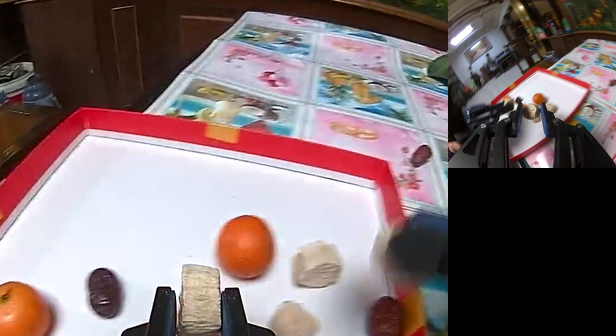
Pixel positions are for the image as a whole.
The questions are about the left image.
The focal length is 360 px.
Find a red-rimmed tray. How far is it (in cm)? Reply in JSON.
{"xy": [387, 185], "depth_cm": 24.1}
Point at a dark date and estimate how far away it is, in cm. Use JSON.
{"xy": [105, 293], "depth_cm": 17.4}
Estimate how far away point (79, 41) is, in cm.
138.0
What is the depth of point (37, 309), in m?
0.156
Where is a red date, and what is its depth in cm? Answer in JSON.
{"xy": [385, 321], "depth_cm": 16.2}
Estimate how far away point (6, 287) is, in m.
0.154
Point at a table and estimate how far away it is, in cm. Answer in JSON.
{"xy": [364, 90], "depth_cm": 42.3}
